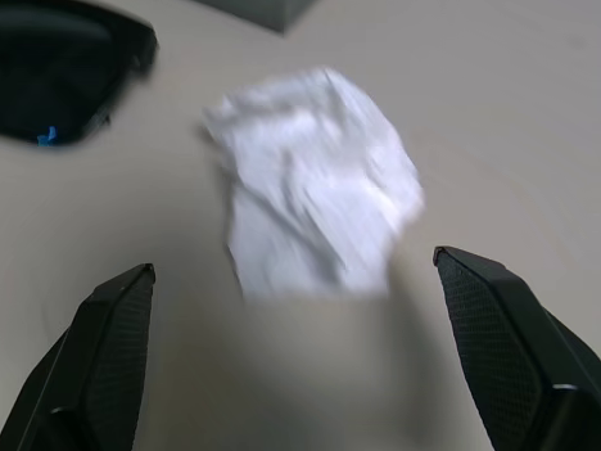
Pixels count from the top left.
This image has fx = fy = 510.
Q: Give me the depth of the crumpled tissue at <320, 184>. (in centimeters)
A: The crumpled tissue at <320, 184> sits about 15.2 cm away.
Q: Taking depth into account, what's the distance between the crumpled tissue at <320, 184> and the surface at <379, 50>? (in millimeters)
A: The distance is about 89 mm.
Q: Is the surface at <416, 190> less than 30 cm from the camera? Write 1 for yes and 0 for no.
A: 1
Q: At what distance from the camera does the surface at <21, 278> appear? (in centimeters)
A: Around 13.3 cm.
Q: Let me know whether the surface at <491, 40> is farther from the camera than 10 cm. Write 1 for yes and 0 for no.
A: 1
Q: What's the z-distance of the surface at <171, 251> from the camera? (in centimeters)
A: Depth: 14.4 cm.
